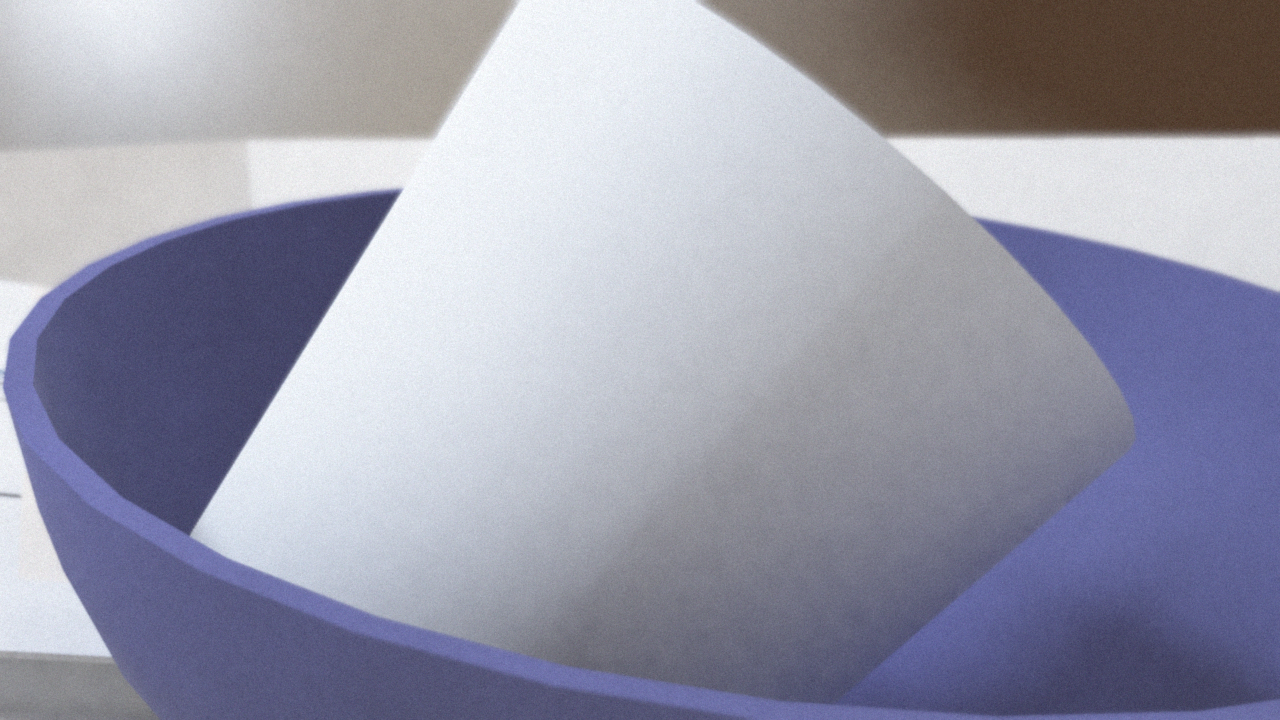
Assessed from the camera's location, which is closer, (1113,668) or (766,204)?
(766,204)

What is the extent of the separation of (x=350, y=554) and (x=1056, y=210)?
22.9cm

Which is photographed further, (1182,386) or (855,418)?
(1182,386)

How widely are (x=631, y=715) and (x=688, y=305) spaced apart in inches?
1.67

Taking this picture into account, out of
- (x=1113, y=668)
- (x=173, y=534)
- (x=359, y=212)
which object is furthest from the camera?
(x=359, y=212)

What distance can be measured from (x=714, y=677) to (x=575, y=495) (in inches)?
0.94

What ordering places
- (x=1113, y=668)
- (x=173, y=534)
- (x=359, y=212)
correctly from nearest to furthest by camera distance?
(x=173, y=534), (x=1113, y=668), (x=359, y=212)

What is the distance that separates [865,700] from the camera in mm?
233

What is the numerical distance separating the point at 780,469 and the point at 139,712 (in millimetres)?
110

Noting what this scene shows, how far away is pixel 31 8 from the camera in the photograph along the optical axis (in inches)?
131.56

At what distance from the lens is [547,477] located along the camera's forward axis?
138 millimetres

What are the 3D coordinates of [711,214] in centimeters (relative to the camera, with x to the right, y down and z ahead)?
(0.7, -1.3, 13.6)

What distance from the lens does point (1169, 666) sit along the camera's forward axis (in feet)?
0.730

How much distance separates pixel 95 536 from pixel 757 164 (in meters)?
0.068

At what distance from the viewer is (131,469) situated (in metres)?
0.196

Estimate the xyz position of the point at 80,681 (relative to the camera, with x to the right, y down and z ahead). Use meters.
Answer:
(-0.075, 0.043, 0.197)

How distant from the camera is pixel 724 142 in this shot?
13.6 centimetres

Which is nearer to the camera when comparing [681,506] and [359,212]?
[681,506]

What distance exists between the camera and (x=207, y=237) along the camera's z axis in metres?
0.225

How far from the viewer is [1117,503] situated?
0.816 ft

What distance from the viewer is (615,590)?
5.48 inches

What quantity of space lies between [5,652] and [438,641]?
0.104 metres

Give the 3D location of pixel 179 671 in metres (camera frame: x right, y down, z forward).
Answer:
(-0.041, 0.028, 0.131)
